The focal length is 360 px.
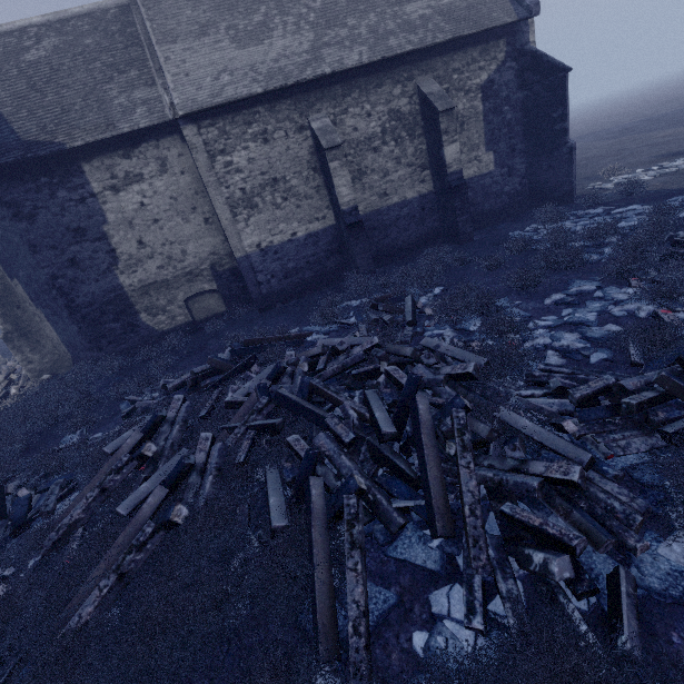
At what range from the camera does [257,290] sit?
13.7 meters

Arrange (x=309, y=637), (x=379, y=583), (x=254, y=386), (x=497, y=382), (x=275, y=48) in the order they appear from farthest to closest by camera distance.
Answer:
(x=275, y=48)
(x=254, y=386)
(x=497, y=382)
(x=379, y=583)
(x=309, y=637)

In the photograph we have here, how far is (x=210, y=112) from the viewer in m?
11.4

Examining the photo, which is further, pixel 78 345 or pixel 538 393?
pixel 78 345

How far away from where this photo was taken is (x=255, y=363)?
858 cm

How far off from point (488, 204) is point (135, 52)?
1438cm

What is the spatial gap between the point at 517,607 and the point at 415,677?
3.17 ft

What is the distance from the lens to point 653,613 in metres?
2.92

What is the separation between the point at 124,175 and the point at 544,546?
14.6 meters

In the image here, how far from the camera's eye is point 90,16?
12454 millimetres

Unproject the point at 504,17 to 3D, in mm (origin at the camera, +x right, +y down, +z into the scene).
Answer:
(5797, -11617, 12629)

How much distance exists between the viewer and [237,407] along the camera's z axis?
690cm

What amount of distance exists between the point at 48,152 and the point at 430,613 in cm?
1468

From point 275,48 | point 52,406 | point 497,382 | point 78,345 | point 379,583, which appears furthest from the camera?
point 78,345

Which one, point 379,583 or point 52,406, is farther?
point 52,406

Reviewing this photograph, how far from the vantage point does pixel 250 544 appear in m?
4.36

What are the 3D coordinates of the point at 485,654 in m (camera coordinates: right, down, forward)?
(1.14, 2.48, 2.87)

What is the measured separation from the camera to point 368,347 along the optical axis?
291 inches

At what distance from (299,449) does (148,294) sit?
35.9ft

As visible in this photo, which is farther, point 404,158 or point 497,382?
point 404,158

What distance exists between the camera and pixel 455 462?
14.9 ft

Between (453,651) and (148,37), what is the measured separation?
1654cm

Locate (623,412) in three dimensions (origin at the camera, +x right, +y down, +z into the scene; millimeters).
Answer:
(3378, 840, 4330)
